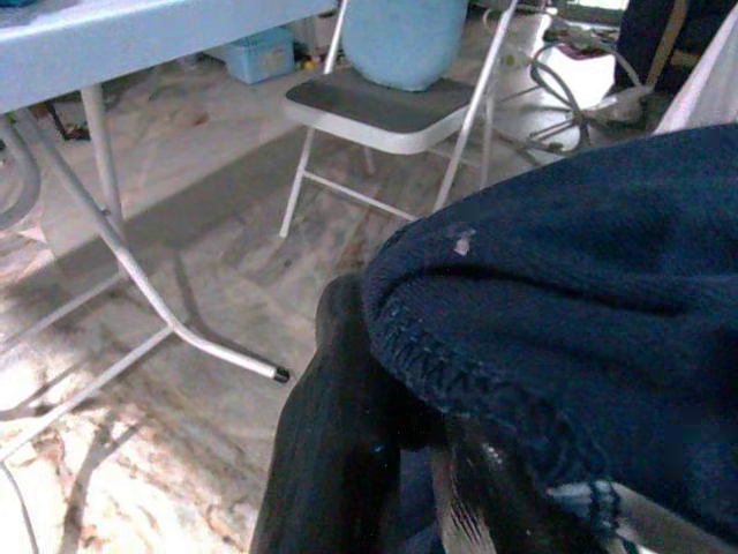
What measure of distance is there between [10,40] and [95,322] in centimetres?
81.8

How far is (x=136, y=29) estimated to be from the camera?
0.371m

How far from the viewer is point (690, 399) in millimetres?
57

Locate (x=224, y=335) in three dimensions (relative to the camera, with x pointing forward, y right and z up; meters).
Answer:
(0.992, -0.314, -0.122)

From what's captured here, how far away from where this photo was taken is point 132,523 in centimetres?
74.8

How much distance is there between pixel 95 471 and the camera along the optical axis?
80.0 cm

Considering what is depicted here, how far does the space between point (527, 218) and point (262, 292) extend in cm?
105.8

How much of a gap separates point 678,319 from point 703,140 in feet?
0.081

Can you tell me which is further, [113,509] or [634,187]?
[113,509]

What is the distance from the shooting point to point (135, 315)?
1.021 metres

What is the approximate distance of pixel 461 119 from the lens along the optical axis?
975 millimetres

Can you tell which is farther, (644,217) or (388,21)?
(388,21)

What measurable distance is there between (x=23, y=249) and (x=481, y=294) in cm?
138.4

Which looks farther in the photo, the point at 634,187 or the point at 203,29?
the point at 203,29

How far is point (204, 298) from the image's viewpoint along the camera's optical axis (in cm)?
106.1

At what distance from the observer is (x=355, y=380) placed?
0.199ft

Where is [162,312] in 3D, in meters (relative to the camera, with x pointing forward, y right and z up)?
(0.840, -0.379, -0.061)
